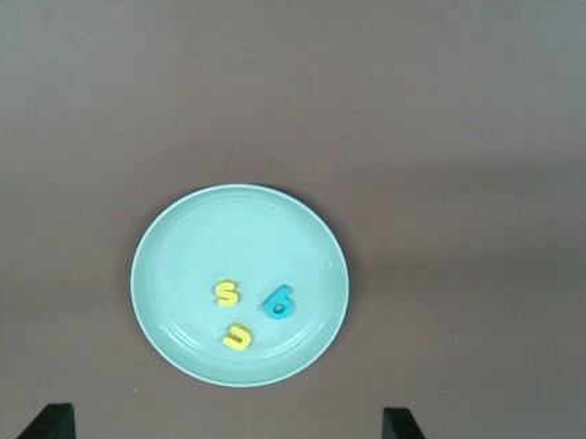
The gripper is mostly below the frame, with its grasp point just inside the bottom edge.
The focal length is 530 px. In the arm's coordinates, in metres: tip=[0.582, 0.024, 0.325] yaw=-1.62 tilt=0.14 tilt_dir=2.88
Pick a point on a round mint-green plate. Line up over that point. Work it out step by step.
Round mint-green plate: at (251, 236)
Where the gripper would land: (261, 207)
Gap right in the image ~ -0.010 m
Gap up in the image ~ -0.028 m
Image right, in the arm's axes = (cos(yaw), sin(yaw)) = (cos(-1.62), sin(-1.62)) = (-0.049, -0.999)
Image up, in the arm's axes = (-sin(yaw), cos(yaw)) = (0.999, -0.049)
Move = gap right * image right + gap up * image up = -0.010 * (-0.049, -0.999) + (-0.028) * (0.999, -0.049) = (-0.027, 0.011) m
Target = tip + move = (0.582, 0.024) + (-0.027, 0.011) = (0.555, 0.035) m
Distance to move = sqrt((-0.027)**2 + 0.011**2) = 0.029 m
Lined up already (within 0.02 m)? 0.029 >= 0.02, so no
